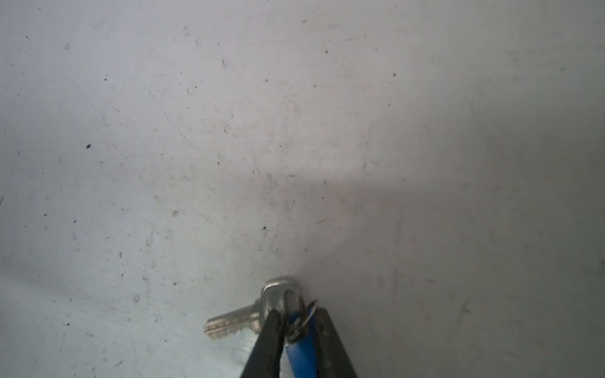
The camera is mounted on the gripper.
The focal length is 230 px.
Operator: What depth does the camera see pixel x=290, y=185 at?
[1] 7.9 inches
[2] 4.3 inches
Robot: [2] 4.3 inches
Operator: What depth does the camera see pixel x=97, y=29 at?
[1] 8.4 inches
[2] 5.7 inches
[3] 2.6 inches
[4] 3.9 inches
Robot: [2] 5.7 inches
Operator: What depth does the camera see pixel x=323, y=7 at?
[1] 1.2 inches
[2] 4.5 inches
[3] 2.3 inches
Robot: [2] 4.5 inches
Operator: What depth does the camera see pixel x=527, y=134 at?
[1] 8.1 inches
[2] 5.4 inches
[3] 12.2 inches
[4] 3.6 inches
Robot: [4] 3.6 inches
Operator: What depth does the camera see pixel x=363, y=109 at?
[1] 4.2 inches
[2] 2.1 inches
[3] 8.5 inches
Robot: [1] 4.2 inches
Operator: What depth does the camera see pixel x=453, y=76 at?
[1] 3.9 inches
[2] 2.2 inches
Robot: [1] 3.9 inches
